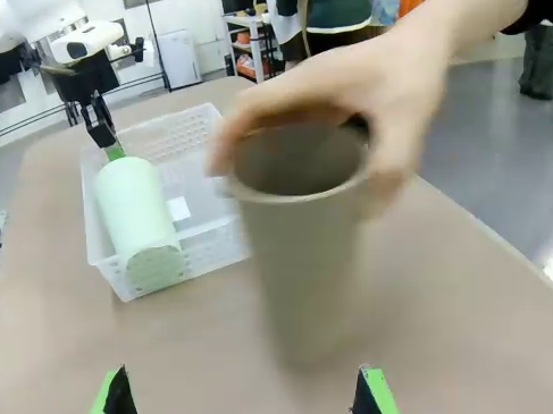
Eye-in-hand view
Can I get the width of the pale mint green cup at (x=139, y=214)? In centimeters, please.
About 7.0 cm.
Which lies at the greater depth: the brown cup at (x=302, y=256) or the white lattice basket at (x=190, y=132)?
That would be the white lattice basket.
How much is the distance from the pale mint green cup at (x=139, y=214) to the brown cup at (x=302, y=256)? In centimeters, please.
I'd say 24.7 cm.
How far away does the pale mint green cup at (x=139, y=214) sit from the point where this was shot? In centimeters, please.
That's 42.6 cm.
